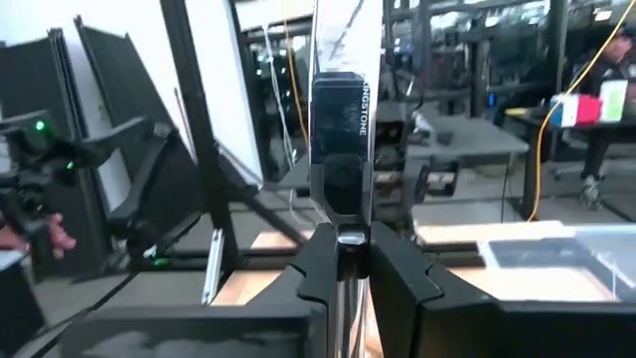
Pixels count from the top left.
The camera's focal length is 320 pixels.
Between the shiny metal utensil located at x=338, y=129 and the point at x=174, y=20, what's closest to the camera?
Pretty sure it's the shiny metal utensil located at x=338, y=129.

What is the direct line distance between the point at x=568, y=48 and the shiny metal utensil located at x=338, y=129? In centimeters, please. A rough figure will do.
Around 438 cm.

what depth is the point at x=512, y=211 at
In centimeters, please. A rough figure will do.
Approximately 271 cm.

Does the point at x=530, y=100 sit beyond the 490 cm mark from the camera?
no

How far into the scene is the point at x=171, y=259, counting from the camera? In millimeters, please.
It's roughly 850 mm from the lens.

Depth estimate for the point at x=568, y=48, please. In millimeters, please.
It's about 3356 mm away.

